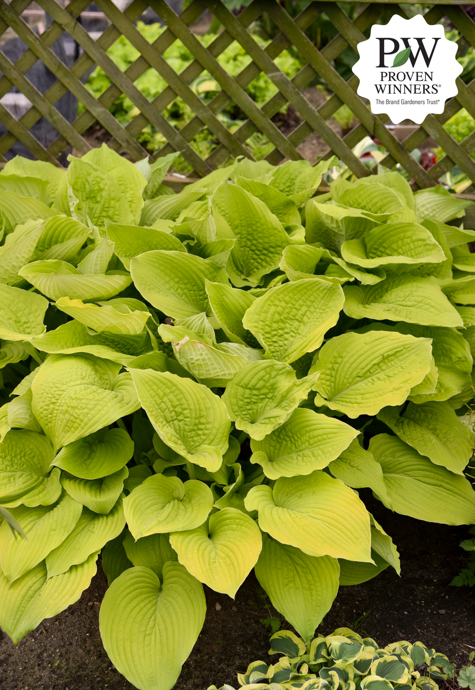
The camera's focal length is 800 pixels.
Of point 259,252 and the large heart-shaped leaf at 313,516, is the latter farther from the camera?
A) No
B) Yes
A)
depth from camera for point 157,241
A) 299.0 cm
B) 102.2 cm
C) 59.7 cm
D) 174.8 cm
D)
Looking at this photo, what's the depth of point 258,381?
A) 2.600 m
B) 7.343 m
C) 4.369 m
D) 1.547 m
D)
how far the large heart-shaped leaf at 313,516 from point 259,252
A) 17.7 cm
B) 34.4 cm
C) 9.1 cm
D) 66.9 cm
D)
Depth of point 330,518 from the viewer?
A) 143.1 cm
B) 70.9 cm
A)
